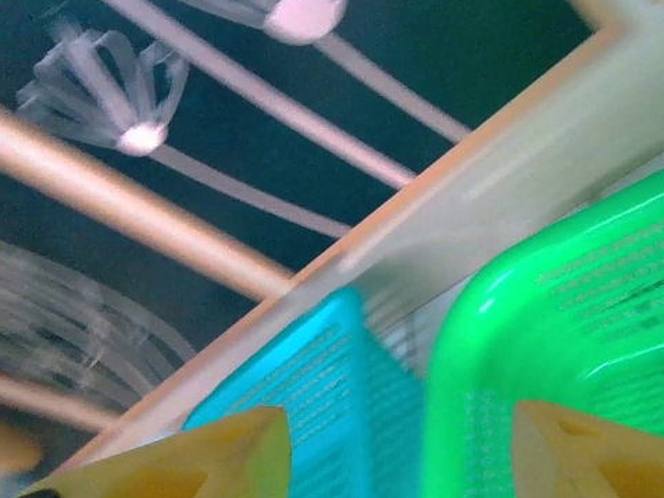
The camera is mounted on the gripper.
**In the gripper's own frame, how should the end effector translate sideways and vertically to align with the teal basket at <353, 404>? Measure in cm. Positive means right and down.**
(-2.2, 17.3)

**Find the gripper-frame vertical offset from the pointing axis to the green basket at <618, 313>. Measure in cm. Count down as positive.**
10.7

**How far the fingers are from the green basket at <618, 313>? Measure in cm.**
25.1

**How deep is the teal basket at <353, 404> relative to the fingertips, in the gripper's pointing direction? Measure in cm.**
18.5

